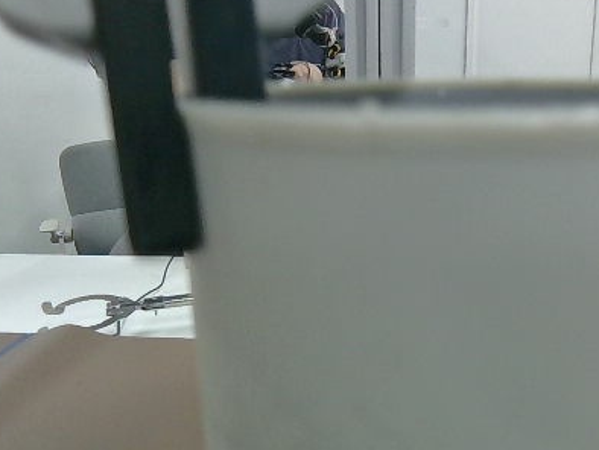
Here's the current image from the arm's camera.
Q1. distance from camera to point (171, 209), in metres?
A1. 0.145

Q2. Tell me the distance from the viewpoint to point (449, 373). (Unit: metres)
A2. 0.135

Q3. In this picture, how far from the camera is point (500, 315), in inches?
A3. 5.1

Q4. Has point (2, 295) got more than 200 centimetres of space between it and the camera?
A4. no

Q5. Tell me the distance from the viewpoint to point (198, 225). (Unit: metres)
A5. 0.147

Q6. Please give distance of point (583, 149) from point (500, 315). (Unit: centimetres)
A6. 3.3

